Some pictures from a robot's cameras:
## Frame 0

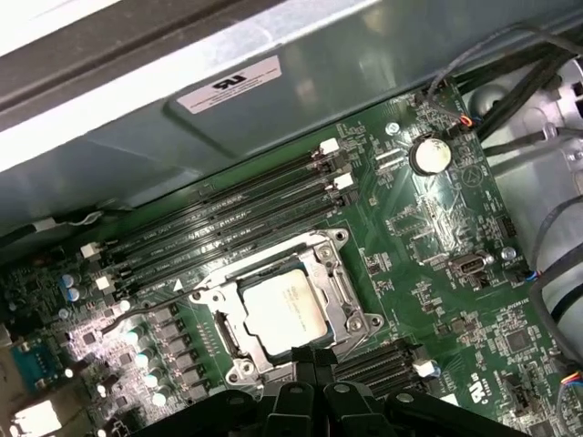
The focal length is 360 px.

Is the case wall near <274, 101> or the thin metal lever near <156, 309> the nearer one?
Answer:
the case wall
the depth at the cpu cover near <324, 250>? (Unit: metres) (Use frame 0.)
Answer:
approx. 0.21 metres
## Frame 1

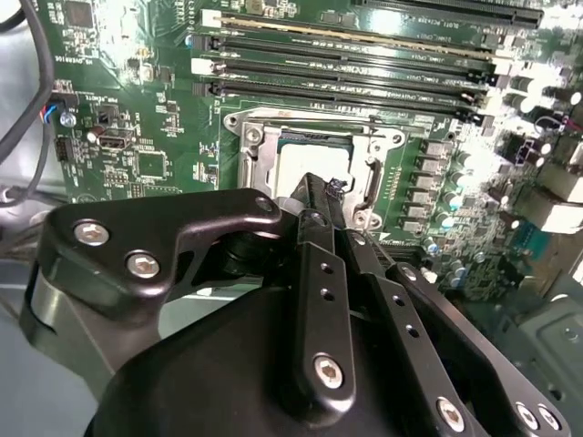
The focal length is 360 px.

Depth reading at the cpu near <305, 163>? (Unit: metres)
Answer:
approx. 0.20 metres
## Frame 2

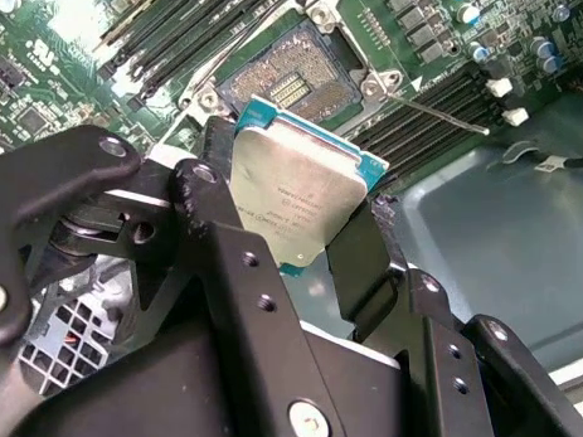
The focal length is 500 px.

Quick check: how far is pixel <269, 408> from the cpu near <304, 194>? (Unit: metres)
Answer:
approx. 0.09 metres
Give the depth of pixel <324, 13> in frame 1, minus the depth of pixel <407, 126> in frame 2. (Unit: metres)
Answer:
-0.10 metres
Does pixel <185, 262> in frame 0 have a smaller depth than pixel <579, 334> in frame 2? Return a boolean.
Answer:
false
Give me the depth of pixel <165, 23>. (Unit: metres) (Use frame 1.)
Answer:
approx. 0.17 metres
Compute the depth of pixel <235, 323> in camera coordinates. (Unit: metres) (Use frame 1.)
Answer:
approx. 0.07 metres
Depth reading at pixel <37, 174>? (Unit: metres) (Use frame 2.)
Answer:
approx. 0.08 metres
